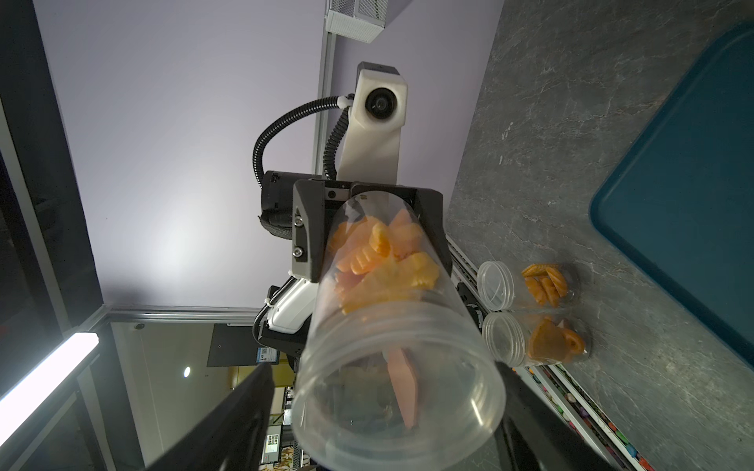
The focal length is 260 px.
Say whether the blue tray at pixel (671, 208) is left of the gripper.
no
Say whether the jar at pixel (527, 339) is left of the gripper.
no
Tell me the distance from the viewpoint to the blue tray. Answer in a sentence.
The z-distance from the camera to the blue tray is 28.1 centimetres.
